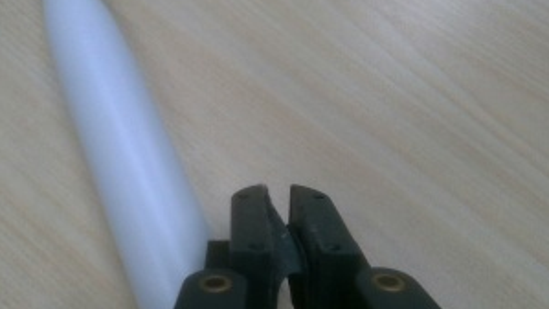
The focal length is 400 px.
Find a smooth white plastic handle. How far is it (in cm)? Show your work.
Position in the image: (147, 195)
Opposite edges: (86, 153), (162, 126)
Size in the image = √((162 - 86)² + (153 - 126)²) = 81 px
Actual size ≈ 2.5 cm
Depth = focal length × actual size / size in the image = 400 × 2.5 / 81 = 12.3 cm
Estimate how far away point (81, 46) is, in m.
0.13
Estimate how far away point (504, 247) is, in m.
0.14
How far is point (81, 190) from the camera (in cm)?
12.9
